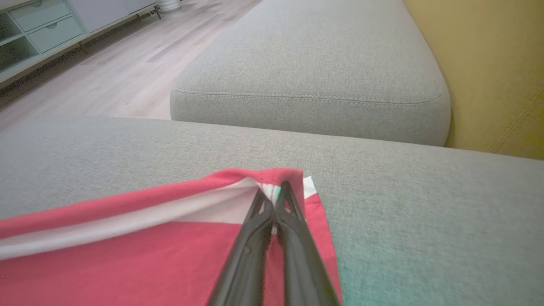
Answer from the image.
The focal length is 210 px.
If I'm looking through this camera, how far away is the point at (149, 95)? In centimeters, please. 116.1
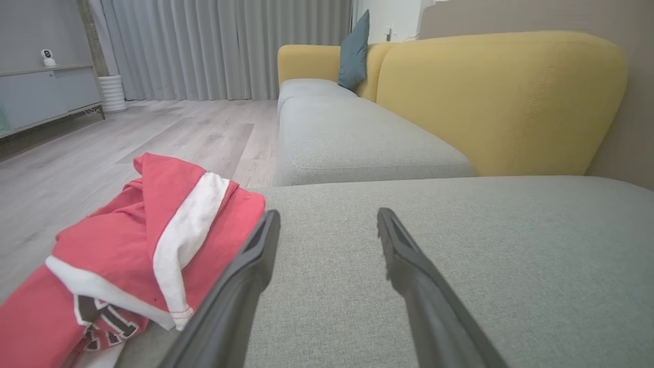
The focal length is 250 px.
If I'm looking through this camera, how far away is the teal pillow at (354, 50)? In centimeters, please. 175.4
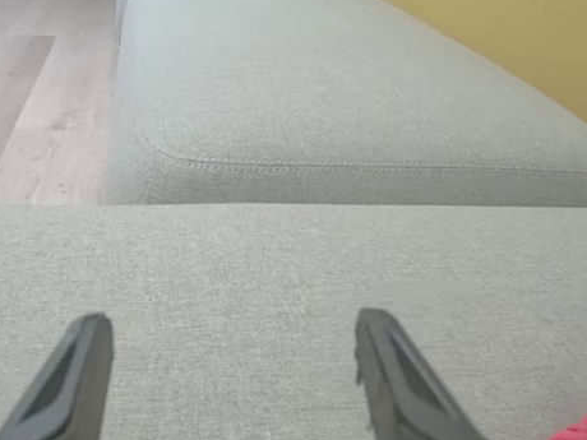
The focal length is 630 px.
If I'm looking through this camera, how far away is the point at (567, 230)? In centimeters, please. 44.1
